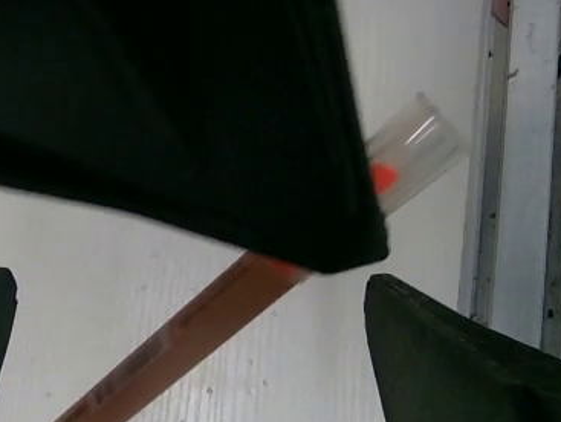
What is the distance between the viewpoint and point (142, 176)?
0.078 metres

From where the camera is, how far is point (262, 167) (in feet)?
0.263

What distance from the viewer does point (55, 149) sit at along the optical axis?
7.3 cm

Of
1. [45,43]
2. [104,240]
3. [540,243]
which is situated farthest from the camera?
[104,240]

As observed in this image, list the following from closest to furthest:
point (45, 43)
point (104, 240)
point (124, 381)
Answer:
point (45, 43) < point (124, 381) < point (104, 240)

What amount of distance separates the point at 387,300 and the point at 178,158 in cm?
7.2

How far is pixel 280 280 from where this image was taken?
0.114 metres

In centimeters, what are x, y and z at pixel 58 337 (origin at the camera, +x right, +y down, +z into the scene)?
(-11.5, 6.6, 29.8)

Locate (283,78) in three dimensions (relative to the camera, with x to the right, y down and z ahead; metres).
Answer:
(0.000, -0.016, 0.072)

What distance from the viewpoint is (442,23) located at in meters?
0.284

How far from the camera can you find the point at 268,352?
0.278m

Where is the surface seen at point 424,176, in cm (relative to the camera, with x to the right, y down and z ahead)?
(2.6, -0.6, 11.3)

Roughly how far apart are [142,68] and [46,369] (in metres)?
0.272

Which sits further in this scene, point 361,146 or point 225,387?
point 225,387

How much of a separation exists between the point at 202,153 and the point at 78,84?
18mm

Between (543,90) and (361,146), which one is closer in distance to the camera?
(361,146)

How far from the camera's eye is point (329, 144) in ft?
0.259

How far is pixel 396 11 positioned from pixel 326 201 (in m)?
0.228

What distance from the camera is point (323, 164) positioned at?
3.18 inches

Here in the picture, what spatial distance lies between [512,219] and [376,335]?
0.520 ft

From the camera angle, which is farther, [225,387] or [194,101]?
[225,387]

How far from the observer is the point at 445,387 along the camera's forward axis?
10.2 centimetres

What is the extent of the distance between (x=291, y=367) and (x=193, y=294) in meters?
0.058
